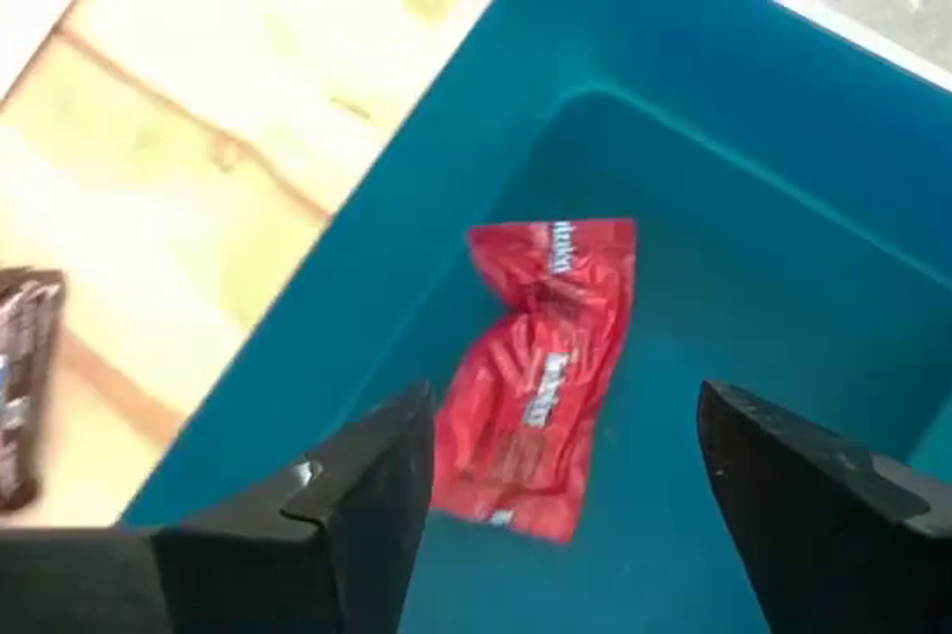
The gap from the gripper tips to the red crinkly packet is around 3.1 in.
The gap from the gripper tips to the dark brown candy wrapper is around 9.1 in.
